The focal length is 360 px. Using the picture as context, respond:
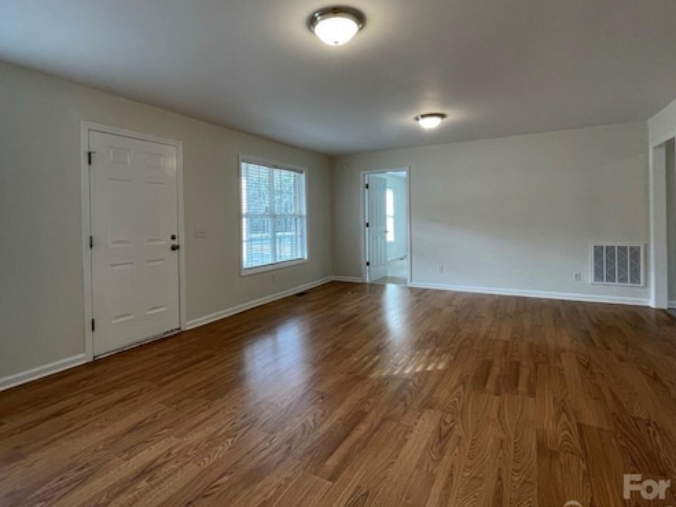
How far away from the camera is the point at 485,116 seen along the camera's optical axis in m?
4.28

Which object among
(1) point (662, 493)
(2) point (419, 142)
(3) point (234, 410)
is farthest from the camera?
(2) point (419, 142)

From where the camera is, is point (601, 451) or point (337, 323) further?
point (337, 323)

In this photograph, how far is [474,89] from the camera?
11.0 ft

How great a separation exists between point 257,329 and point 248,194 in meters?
1.94

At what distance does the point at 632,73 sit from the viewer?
3.04 metres

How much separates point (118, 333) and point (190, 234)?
1.26 metres

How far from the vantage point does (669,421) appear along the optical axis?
2.26 meters

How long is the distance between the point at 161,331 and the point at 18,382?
4.11ft

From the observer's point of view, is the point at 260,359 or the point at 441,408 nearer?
the point at 441,408

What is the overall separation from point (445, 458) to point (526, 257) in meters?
4.35

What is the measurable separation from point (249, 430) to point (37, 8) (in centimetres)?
270

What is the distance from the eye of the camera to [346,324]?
4238 mm

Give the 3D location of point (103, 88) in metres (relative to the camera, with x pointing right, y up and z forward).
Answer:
(-2.13, 1.50, 3.10)

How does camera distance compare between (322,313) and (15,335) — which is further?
(322,313)

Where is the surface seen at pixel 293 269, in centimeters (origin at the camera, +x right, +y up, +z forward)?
(-75, -25, 599)

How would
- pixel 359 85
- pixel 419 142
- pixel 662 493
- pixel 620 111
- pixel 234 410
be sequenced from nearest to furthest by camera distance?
pixel 662 493, pixel 234 410, pixel 359 85, pixel 620 111, pixel 419 142

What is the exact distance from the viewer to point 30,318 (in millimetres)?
2818

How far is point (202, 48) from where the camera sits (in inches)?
94.7

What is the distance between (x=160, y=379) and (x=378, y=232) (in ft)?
16.5

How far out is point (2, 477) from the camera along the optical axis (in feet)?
5.92

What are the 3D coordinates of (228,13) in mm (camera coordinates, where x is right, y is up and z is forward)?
(-642, 1412, 1987)

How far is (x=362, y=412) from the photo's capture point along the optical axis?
2.37m
